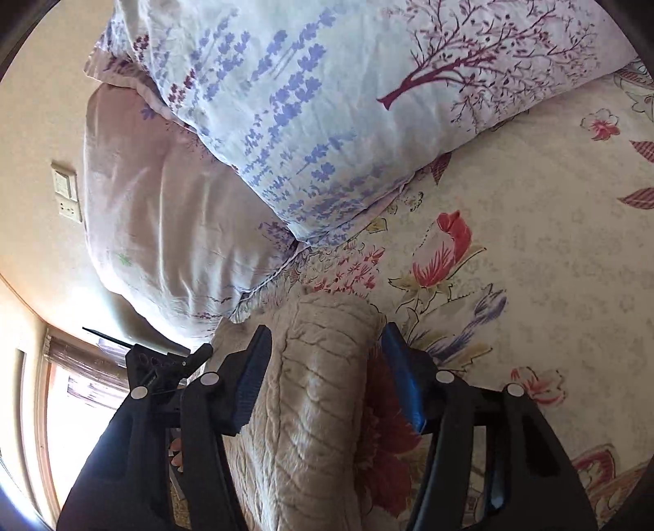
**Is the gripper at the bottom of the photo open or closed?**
The gripper is open.

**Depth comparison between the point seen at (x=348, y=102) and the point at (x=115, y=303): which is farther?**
point at (x=115, y=303)

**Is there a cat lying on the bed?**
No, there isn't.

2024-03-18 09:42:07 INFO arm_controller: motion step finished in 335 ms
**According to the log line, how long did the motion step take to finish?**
The motion step took 335 ms.

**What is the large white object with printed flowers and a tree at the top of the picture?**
A pillow

